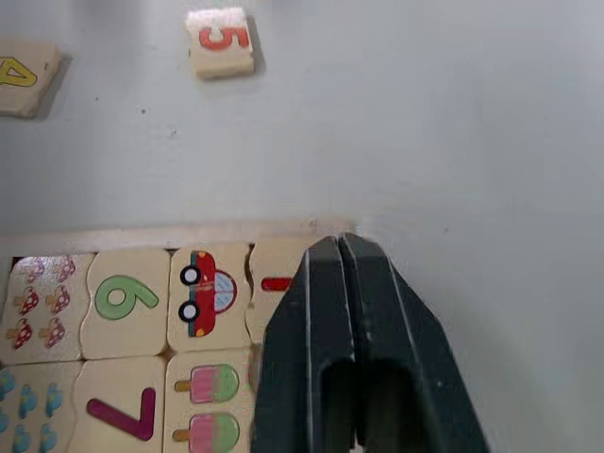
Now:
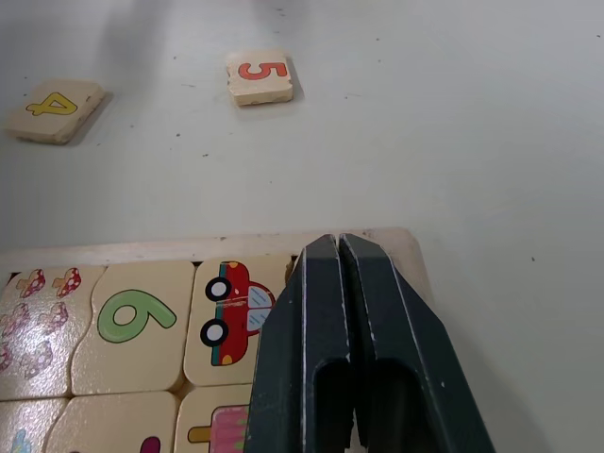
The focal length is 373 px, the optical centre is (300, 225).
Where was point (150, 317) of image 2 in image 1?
[137, 299]
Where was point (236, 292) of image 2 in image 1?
[205, 278]
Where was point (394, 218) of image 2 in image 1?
[339, 208]
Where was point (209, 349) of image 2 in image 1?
[186, 324]
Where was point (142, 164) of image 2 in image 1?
[113, 146]
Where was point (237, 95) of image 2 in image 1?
[198, 70]
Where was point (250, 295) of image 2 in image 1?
[216, 281]
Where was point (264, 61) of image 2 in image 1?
[225, 25]
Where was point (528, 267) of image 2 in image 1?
[440, 255]
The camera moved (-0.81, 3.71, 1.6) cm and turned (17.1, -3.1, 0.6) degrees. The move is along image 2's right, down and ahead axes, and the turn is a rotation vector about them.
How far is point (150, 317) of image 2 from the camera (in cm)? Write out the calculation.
In image 1: (137, 299)
Lens distortion: small
With the camera's turn undone = (137, 299) rotated by (-17.1, 3.1, -0.6) degrees = (145, 424)
Parallax in y = 424 - 317 = 107 px
Pixels from centre = 424 - 225 = 199 px
Depth = (focal length × move down - pixels from centre × move ahead) / parallax = (373 × 3.71 - 199 × 1.6) / 107 = (1383.83 - 318.4) / 107 = 1065.43 / 107 = 10.0 cm
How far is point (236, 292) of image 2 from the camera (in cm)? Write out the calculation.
In image 1: (205, 278)
Lens distortion: small
With the camera's turn undone = (205, 278) rotated by (-17.1, 3.1, -0.6) degrees = (220, 400)
Parallax in y = 400 - 292 = 108 px
Pixels from centre = 400 - 225 = 175 px
Depth = (focal length × move down - pixels from centre × move ahead) / parallax = (373 × 3.71 - 175 × 1.6) / 108 = (1383.83 - 280) / 108 = 1103.83 / 108 = 10.2 cm
